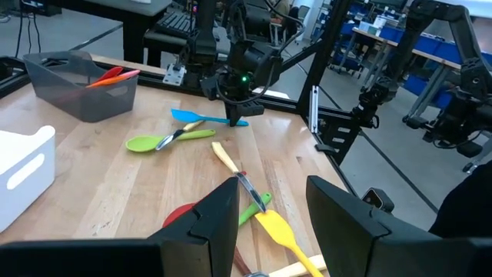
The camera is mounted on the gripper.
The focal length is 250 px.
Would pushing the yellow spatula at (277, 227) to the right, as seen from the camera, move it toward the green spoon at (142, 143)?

no

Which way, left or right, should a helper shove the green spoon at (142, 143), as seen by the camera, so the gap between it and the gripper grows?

left

